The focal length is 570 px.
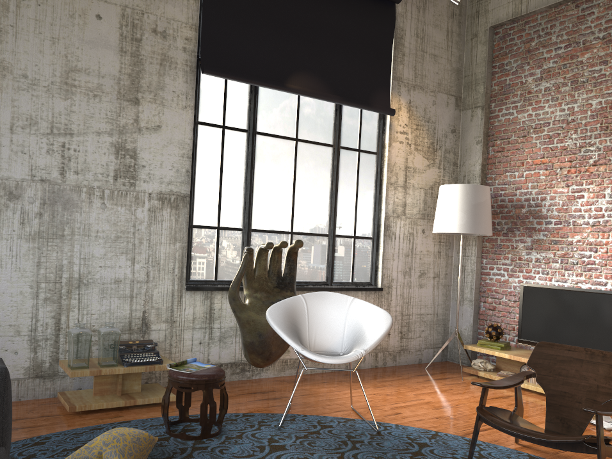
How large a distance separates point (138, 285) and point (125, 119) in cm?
153

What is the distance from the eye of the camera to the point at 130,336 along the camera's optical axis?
5216 mm

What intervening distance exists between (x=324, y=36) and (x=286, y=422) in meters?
4.16

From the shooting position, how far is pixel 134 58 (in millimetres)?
5243

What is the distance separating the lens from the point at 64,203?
4.90m

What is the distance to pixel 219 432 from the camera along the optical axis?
13.5 feet

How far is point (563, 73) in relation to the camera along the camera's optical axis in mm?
6567

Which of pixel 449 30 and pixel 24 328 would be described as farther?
pixel 449 30

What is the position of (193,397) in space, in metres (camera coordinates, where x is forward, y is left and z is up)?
(5.11, 1.03, -1.53)

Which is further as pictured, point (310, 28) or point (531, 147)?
point (531, 147)

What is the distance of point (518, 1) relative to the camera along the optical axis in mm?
7028

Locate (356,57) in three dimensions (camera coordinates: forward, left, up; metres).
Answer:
(6.64, -0.58, 1.98)

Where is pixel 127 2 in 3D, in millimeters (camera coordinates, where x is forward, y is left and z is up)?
(5213, 1621, 2063)

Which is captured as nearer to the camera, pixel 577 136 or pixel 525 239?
pixel 577 136

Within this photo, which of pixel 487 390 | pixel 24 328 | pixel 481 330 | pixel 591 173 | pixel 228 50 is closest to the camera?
pixel 487 390

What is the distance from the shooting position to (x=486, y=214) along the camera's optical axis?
658 cm

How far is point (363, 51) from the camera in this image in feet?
22.0

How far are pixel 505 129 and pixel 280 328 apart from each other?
4.30 m

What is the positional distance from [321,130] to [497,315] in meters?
3.17

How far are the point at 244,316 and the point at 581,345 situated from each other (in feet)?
11.4

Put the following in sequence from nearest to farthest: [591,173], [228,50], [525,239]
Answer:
[228,50] < [591,173] < [525,239]

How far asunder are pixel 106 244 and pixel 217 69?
1.99 m

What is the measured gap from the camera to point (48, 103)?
15.9 ft
